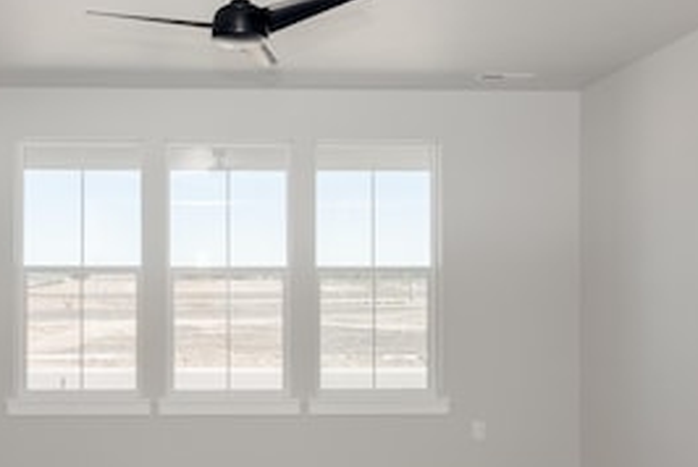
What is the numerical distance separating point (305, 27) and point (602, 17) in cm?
152

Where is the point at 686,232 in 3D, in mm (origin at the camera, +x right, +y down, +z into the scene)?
(1839, 11, 5103)

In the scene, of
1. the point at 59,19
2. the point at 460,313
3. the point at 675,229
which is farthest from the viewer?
the point at 460,313

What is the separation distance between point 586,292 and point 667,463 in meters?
1.46

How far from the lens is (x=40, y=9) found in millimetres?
4204

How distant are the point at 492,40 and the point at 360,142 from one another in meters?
1.42

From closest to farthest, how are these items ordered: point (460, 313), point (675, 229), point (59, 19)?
point (59, 19)
point (675, 229)
point (460, 313)

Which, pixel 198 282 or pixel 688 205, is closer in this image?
pixel 688 205

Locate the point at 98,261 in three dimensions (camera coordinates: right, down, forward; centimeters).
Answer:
(-176, 19, 587)

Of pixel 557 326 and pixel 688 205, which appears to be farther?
pixel 557 326

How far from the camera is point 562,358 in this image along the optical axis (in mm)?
6344

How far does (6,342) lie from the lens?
5656 mm

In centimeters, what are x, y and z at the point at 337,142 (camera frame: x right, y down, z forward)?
(-11, -63, 621)

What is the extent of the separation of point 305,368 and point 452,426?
3.66 ft

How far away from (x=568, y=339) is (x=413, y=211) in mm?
1427

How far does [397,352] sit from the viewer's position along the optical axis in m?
6.21

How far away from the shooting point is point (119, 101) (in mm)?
5938

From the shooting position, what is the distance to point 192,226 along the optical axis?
237 inches

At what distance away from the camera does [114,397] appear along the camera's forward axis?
5.78 metres

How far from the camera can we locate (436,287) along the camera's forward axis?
6268 mm

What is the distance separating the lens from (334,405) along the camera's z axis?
6021mm

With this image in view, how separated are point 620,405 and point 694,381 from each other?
86cm
